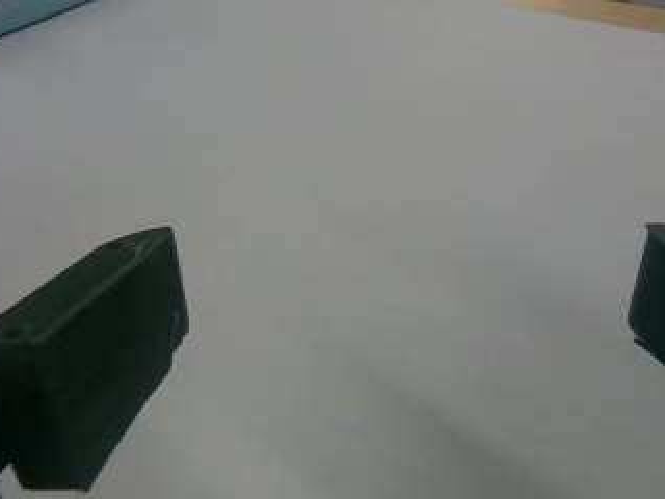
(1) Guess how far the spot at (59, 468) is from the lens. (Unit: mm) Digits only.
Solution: 64
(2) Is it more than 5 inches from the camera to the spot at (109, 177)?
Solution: yes
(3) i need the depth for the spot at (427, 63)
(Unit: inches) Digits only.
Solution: 11.9
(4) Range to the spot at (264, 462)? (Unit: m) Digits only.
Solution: 0.144
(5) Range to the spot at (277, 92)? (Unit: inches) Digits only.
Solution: 11.5
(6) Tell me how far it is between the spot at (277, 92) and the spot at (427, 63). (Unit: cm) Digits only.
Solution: 10.3
